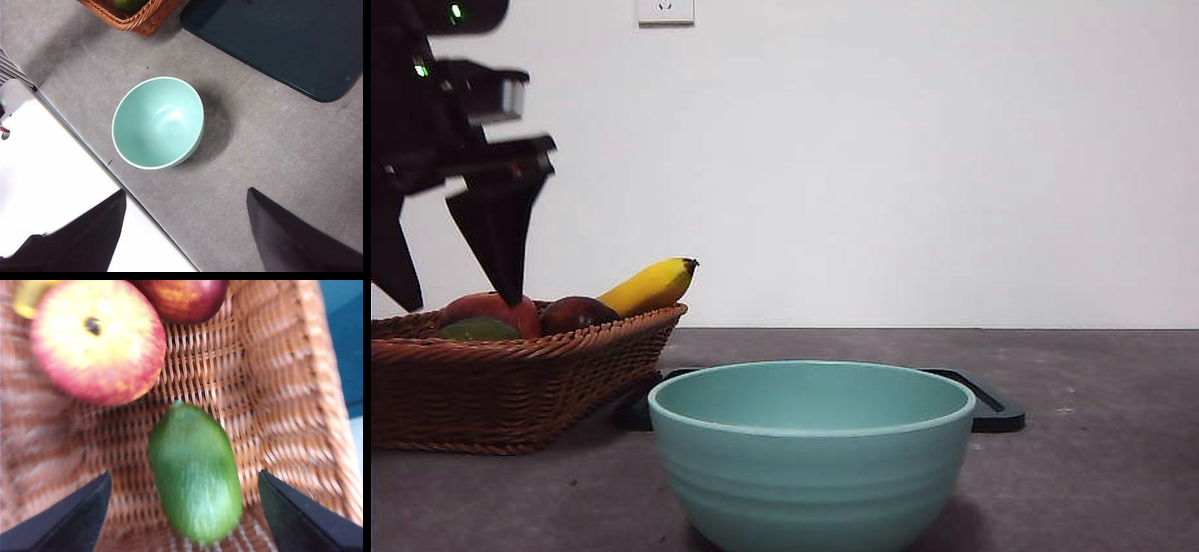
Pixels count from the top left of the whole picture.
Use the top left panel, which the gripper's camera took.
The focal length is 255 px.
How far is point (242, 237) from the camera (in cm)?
29.1
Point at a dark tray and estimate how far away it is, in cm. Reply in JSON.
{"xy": [294, 40], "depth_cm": 33.9}
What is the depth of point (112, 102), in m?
0.406
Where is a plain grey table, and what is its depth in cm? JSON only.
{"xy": [267, 170], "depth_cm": 30.5}
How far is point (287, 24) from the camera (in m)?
0.350
